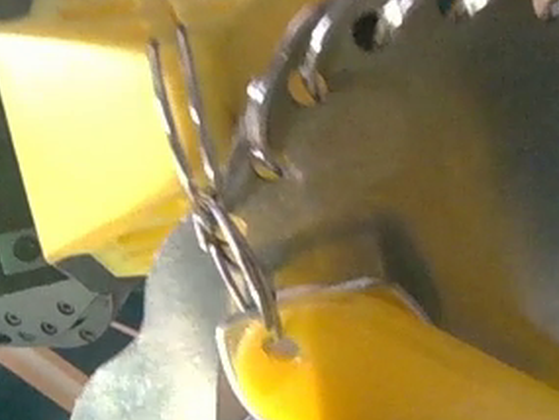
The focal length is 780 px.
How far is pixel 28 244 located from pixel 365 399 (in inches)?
4.30

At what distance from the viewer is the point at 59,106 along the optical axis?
100 mm

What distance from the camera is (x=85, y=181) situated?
0.10 metres

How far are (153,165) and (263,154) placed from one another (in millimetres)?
14

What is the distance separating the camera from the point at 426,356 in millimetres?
84

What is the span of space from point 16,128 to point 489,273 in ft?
0.21

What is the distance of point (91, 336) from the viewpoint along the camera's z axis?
279 mm

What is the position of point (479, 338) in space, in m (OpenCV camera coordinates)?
(0.024, 0.015, 0.092)

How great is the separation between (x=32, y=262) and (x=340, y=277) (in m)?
0.10

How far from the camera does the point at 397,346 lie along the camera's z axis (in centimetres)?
8.3

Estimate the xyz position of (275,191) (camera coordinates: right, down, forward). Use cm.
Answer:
(0.0, -0.2, 8.7)

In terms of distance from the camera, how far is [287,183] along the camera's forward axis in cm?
8.7

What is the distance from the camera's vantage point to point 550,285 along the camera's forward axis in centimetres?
9.3

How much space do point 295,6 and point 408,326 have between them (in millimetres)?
43

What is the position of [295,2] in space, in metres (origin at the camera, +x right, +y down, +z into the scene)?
(0.002, -0.027, 0.100)

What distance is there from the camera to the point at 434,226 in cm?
9.0

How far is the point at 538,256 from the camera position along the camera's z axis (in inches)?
3.62
